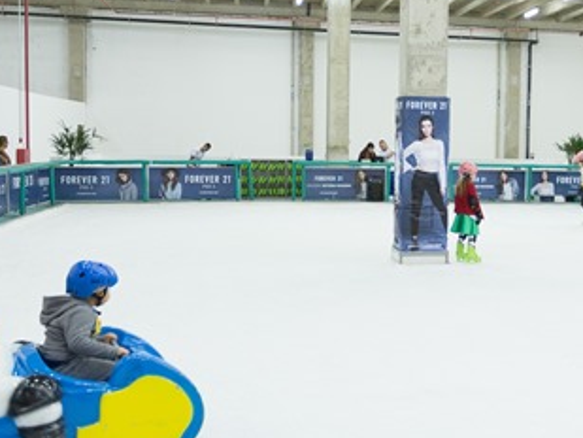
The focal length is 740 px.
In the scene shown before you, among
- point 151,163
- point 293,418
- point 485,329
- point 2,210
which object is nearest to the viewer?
point 293,418

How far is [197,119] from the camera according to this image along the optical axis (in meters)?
28.2

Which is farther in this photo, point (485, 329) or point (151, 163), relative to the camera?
point (151, 163)

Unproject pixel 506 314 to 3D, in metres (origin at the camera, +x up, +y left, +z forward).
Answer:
(-0.82, -1.86, 6.32)

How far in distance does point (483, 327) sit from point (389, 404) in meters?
2.04

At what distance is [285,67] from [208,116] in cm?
351

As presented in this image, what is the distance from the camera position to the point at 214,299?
22.7 ft

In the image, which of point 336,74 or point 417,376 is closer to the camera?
point 417,376

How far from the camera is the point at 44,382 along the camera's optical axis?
294cm

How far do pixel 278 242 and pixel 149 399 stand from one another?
7.84 meters

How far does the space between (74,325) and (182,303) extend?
3594 mm

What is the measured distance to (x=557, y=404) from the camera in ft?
13.2

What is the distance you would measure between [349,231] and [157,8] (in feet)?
58.0

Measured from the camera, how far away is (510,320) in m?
6.10

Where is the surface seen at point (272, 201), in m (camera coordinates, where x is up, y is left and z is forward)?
(0.47, 0.43, 18.74)

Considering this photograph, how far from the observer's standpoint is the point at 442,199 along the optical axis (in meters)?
9.24

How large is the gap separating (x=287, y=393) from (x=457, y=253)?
18.4 feet

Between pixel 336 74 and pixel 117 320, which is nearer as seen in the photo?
pixel 117 320

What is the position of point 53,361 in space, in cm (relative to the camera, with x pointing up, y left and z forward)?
(-59, 98, 324)

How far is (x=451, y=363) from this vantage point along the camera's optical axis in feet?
16.0

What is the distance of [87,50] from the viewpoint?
90.7 feet

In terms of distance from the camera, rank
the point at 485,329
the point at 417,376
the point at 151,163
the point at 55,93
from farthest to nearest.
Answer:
the point at 55,93 > the point at 151,163 > the point at 485,329 > the point at 417,376

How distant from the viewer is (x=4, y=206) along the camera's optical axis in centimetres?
1391
